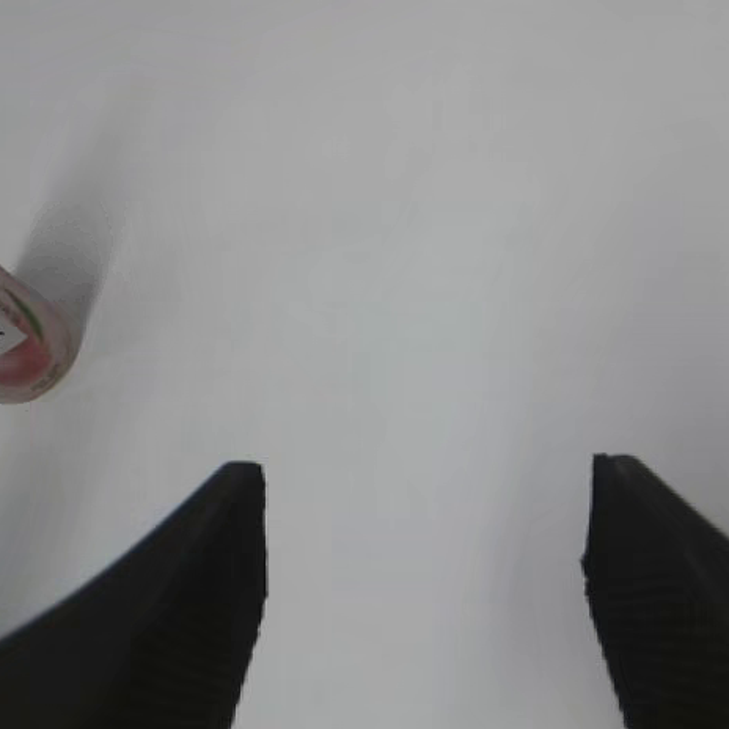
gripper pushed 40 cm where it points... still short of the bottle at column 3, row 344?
No.
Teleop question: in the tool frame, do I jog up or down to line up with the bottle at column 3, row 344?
Down.
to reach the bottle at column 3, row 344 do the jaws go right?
No.
